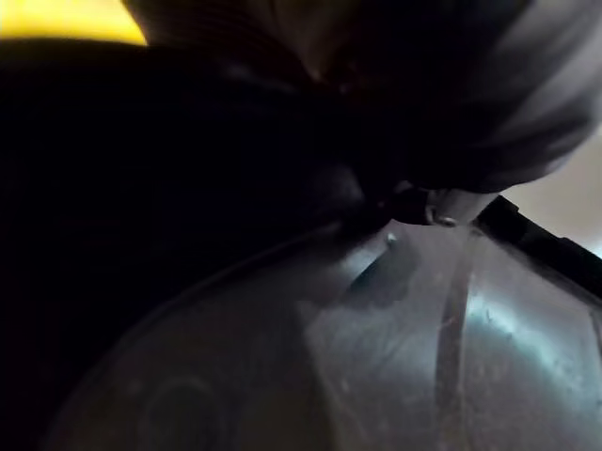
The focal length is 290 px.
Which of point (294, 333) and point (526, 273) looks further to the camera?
point (526, 273)

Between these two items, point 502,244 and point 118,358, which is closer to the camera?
point 118,358

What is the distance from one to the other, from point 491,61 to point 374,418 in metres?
0.082

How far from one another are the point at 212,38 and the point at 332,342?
0.090 m

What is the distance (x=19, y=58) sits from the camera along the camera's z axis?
6.7 centimetres

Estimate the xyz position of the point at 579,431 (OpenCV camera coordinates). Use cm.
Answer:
(8.6, 5.9, 8.9)

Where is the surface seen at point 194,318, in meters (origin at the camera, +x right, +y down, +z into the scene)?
(-0.030, 0.020, 0.077)

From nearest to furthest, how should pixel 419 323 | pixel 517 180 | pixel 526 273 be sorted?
1. pixel 517 180
2. pixel 419 323
3. pixel 526 273

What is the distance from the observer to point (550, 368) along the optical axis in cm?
10.4

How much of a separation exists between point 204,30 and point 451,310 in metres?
0.119

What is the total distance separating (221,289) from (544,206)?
0.153 meters

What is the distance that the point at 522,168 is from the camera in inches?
2.42

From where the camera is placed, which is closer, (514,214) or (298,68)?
(298,68)

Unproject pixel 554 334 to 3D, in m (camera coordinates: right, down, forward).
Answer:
(0.096, 0.036, 0.113)

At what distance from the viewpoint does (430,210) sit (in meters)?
0.082

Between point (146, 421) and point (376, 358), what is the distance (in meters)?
0.061

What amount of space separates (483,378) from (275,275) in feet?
0.248

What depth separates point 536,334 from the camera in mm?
111

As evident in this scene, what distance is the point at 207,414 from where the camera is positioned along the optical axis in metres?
0.066

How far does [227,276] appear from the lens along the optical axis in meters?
0.085

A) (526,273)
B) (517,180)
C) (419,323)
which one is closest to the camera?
(517,180)

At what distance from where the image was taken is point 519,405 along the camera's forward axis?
9.3 centimetres

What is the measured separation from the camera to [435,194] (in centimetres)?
7.7
